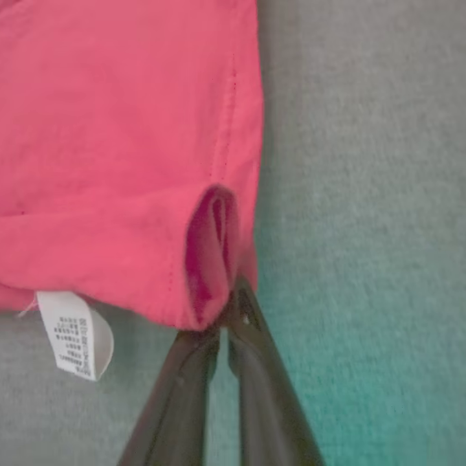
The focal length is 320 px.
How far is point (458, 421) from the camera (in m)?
0.102
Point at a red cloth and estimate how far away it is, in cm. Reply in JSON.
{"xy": [33, 153], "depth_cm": 16.8}
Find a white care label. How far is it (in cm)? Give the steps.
Location: (79, 332)
Edge pixels: (66, 292), (94, 381)
Size in pixels = sqrt((94 - 66)^2 + (381 - 292)^2) = 93 px
Real size: about 3.6 cm
Depth = focal length * real size / size in pixels = 320 * 3.6 / 93 = 12.4 cm
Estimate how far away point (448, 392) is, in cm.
10.5
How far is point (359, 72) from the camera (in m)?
0.139
